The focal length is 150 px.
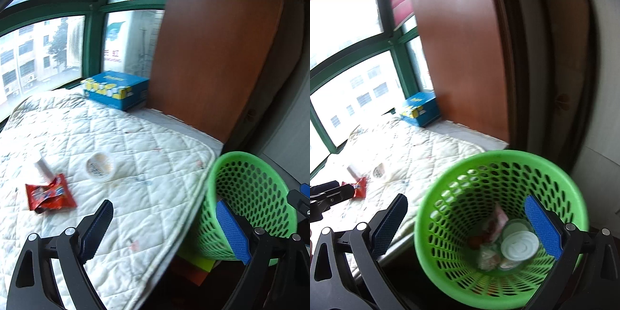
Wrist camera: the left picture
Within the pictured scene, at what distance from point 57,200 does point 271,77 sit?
2.710 feet

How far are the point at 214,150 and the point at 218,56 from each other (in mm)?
266

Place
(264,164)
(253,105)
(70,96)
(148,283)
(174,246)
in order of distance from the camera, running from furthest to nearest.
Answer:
1. (253,105)
2. (70,96)
3. (264,164)
4. (174,246)
5. (148,283)

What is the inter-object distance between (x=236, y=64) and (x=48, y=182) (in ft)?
1.653

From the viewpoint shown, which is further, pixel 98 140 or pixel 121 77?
pixel 121 77

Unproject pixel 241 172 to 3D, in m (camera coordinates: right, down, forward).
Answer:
(0.235, 0.047, 0.351)

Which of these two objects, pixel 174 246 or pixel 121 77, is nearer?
pixel 174 246

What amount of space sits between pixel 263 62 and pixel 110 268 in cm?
52.0

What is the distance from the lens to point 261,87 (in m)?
0.478

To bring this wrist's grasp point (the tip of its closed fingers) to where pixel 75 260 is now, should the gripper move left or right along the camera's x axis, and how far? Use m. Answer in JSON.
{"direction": "left", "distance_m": 0.044}

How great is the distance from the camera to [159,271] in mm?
183

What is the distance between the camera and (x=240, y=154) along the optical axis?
0.314m

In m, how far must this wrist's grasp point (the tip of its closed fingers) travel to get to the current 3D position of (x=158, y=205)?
0.143

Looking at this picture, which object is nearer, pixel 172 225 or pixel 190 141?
pixel 172 225

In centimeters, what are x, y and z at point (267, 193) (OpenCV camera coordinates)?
(31.8, 10.6, 31.7)

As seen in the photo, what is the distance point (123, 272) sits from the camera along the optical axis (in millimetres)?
166

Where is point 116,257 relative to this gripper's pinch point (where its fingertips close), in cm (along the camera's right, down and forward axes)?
(-7.2, 12.0, 5.7)

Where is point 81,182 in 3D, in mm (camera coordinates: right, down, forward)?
(-153, 55, 274)

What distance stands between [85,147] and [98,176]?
113 mm

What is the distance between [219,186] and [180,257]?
9.60 inches

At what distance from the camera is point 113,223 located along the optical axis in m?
0.228

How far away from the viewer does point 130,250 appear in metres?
0.199

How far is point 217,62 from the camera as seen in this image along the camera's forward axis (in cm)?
29.6

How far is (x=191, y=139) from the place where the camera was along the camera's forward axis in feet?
1.325

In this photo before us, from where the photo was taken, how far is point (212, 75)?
328mm

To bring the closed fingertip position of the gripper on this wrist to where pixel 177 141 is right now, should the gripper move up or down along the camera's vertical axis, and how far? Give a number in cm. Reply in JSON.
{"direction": "up", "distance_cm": 7.7}

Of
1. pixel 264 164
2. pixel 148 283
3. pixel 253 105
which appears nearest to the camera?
pixel 148 283
